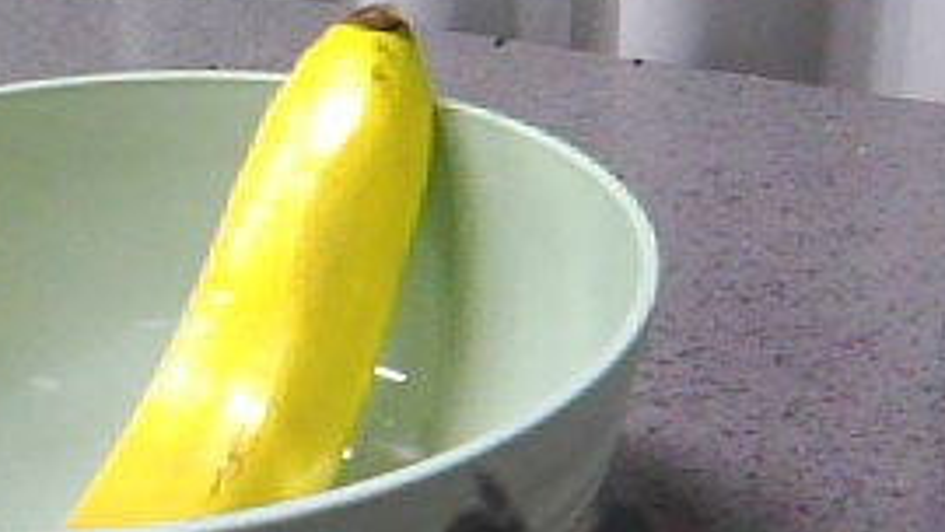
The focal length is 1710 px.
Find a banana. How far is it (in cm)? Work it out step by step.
Location: (260, 383)
Endpoints: (208, 256), (382, 339)
Apparent size = √((382 − 208)² + (339 − 256)²) = 193 px
Physical size ≈ 4.1 cm
Distance from the camera = focal length × physical size / apparent size = 1710 × 4.1 / 193 = 36.3 cm
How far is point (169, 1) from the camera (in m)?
0.82
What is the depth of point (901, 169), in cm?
63.2
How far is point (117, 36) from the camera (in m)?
0.76
